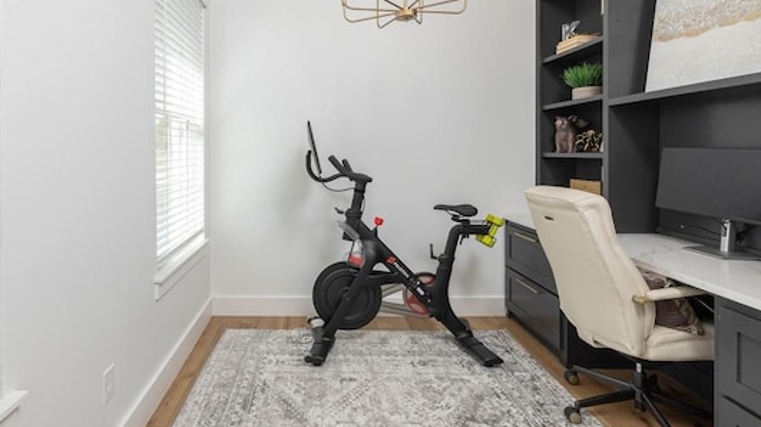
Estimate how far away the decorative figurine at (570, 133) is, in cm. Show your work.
Opposite edges: (571, 115), (571, 153)
Physical size ≈ 25.9 cm
Size in pixels = 153 − 115 = 38 px
Focal length ≈ 430 px
Depth = focal length × physical size / size in pixels = 430 × 25.9 / 38 = 293.1 cm
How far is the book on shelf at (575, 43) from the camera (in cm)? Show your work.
Opposite edges: (555, 52), (600, 36)
Physical size ≈ 29.7 cm
Size in pixels = √((600 − 555)² + (52 − 36)²) = 48 px
Depth = focal length × physical size / size in pixels = 430 × 29.7 / 48 = 266.1 cm
